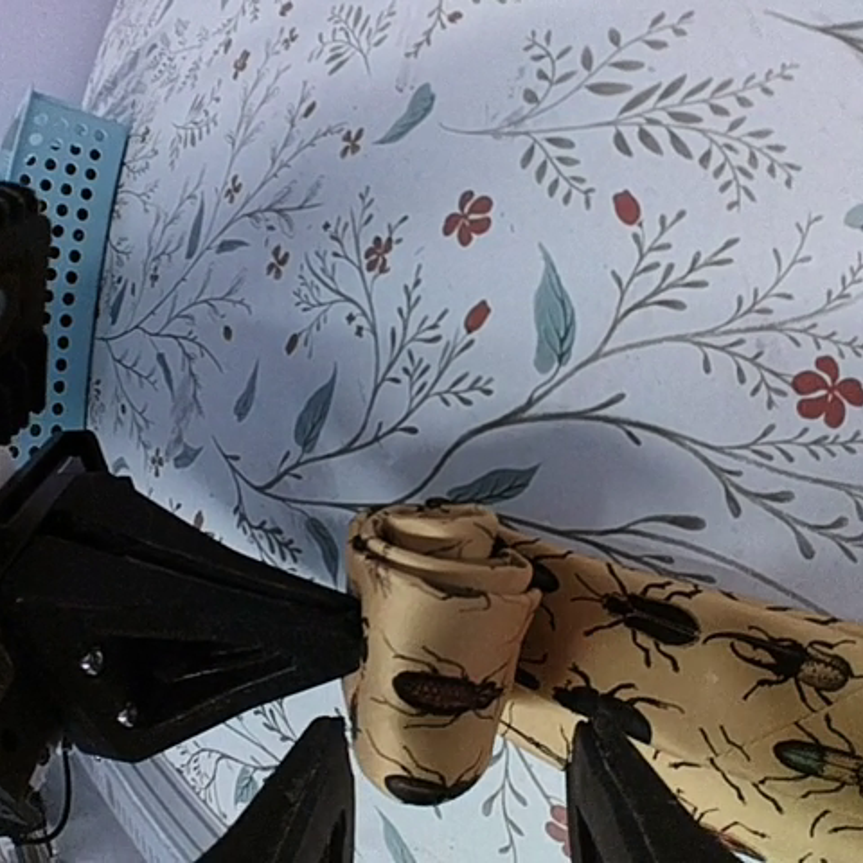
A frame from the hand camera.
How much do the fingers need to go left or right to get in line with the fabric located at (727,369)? Right: 5.6 centimetres
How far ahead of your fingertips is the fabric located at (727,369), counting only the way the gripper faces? Roughly 5.1 centimetres
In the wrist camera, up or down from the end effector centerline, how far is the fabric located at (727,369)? Up: 4.7 centimetres
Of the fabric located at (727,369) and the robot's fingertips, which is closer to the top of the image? The fabric located at (727,369)
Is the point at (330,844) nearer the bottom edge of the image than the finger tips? Yes
